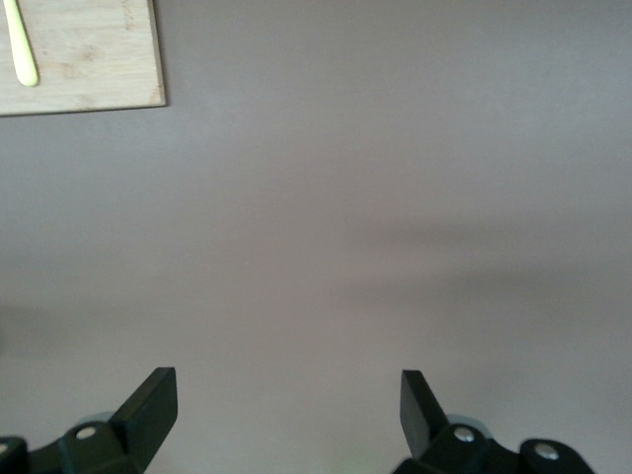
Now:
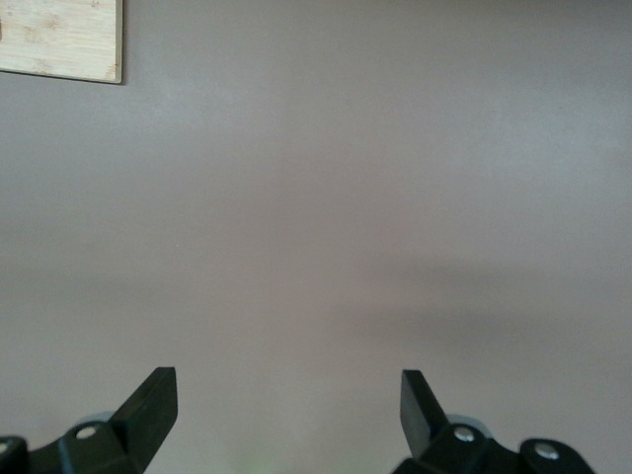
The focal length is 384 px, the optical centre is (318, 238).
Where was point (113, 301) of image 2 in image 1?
[190, 330]
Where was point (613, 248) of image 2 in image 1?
out of view
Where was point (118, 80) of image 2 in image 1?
[162, 102]
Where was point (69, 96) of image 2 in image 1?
[115, 127]
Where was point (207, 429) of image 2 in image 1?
[303, 443]
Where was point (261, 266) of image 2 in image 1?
[336, 271]
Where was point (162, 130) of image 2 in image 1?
[215, 147]
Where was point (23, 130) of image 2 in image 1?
[74, 171]
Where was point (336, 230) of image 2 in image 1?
[410, 222]
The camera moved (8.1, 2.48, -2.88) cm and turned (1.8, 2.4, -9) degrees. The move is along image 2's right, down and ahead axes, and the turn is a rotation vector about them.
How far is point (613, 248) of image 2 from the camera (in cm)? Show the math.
In image 1: out of view, so can't triangulate
Depth ≈ 57.5 cm
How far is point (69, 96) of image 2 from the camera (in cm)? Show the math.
In image 1: (115, 127)
Lens distortion: small
With the camera's turn undone = (115, 127) rotated by (-1.8, -2.4, 9) degrees = (116, 106)
Shift in x = 116 - 69 = 47 px
Pixels from centre = 116 - 318 = -202 px
Depth = (focal length * move right - pixels from centre * move ahead) / shift = (384 * 8.1 - (-202) * (-2.88)) / 47 = (3110.4 - 581.76) / 47 = 2528.64 / 47 = 53.8 cm
